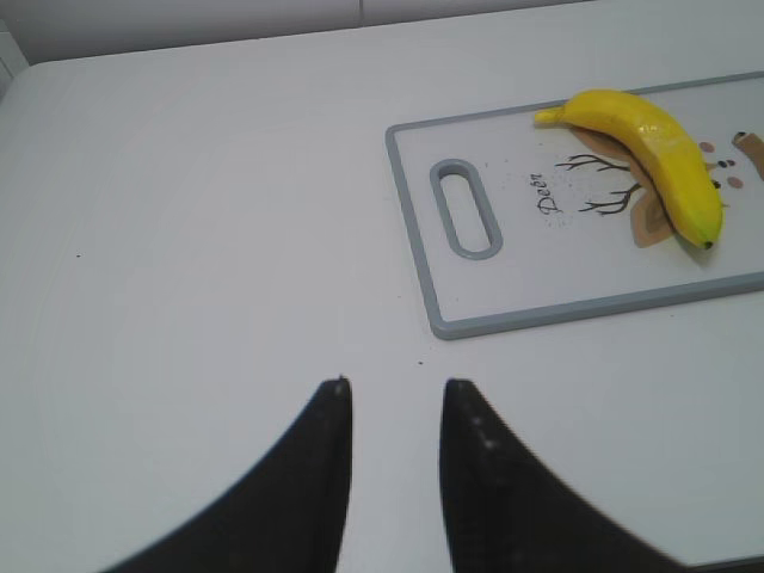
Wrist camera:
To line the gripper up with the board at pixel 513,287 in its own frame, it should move 8.7 centimetres right and 8.4 centimetres down.
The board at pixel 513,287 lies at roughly 41.2 centimetres from the camera.
